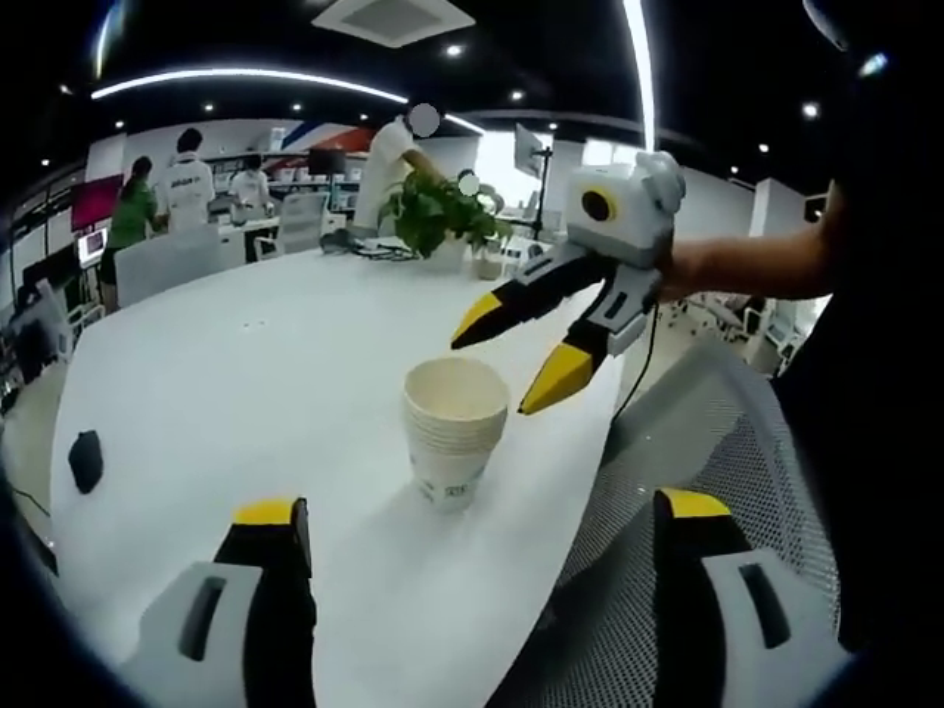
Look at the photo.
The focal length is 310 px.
**Question:** If this photo were rotated 180 degrees, which would then sit nearer the top edge, the plant or the plain cup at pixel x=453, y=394?
**Answer:** the plain cup

**Question:** Does the plant fail to be farther from the camera than the plain cup?
**Answer:** no

**Question:** Raising the minimum range of a depth filter until one of the plant or the plain cup is dropped, which goes first?
**Answer:** the plain cup

